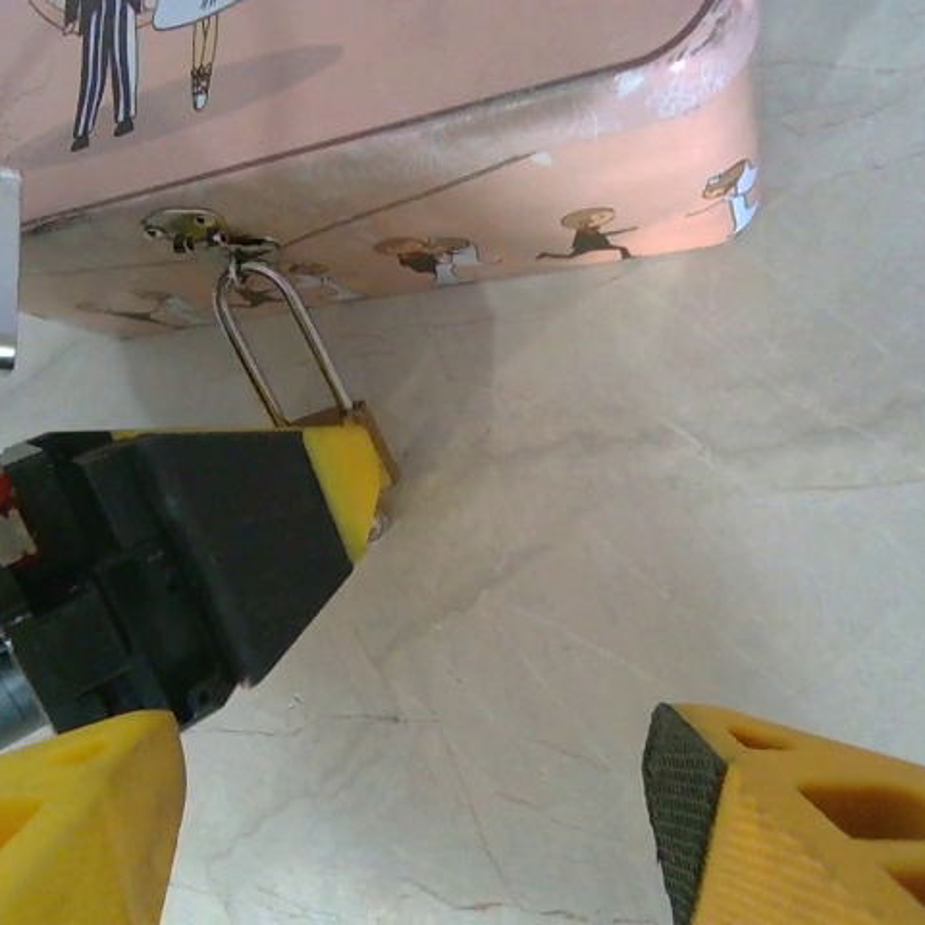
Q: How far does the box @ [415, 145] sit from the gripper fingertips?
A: About 11 centimeters from the box @ [415, 145].
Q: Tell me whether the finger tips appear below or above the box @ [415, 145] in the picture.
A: In the picture, the finger tips are below the box @ [415, 145].
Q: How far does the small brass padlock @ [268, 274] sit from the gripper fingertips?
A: About 14 centimeters from the small brass padlock @ [268, 274].
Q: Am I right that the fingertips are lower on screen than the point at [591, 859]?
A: No.
